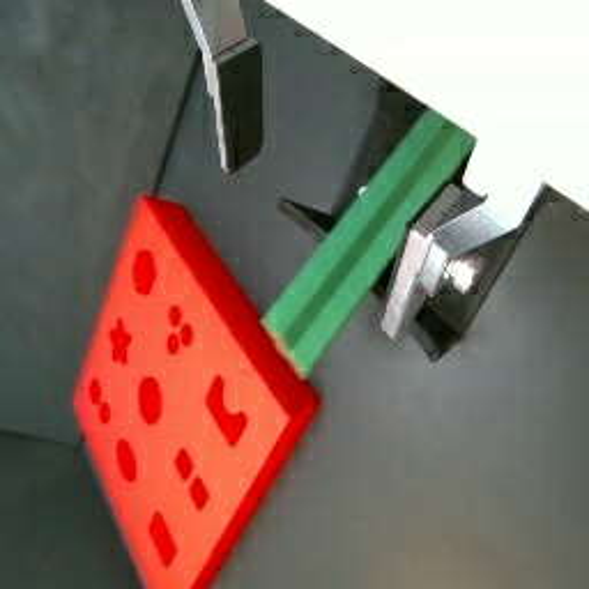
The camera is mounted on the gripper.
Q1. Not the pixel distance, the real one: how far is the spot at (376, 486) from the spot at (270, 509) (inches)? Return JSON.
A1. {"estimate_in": 4.3}

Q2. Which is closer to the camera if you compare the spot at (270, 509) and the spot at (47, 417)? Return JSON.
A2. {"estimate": "spot at (270, 509)"}

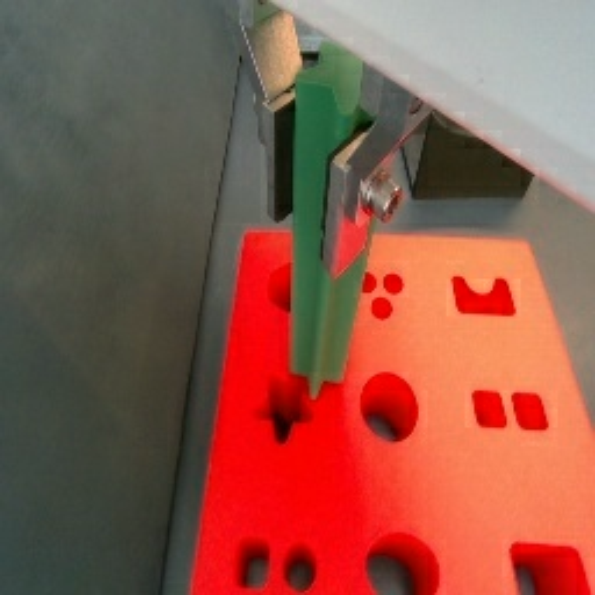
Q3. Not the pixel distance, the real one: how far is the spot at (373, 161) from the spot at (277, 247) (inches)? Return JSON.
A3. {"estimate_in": 7.2}

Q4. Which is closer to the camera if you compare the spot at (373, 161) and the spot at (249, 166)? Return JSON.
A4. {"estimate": "spot at (373, 161)"}

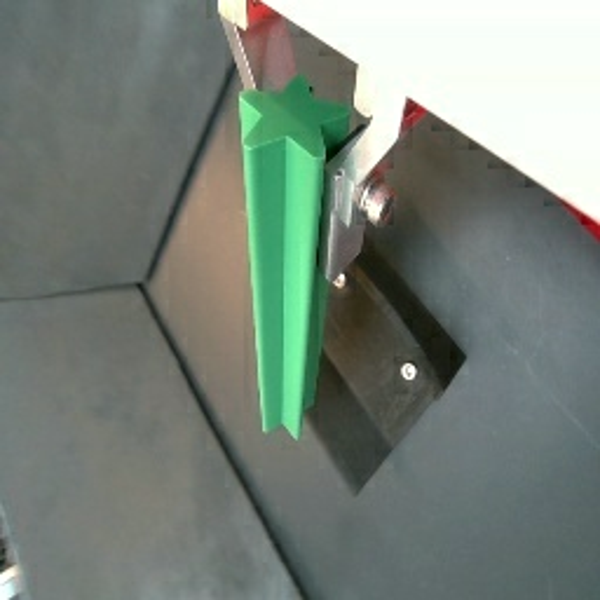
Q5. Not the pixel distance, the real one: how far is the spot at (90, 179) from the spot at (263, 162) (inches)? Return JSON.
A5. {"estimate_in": 14.0}

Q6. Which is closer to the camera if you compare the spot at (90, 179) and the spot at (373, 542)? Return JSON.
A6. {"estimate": "spot at (373, 542)"}

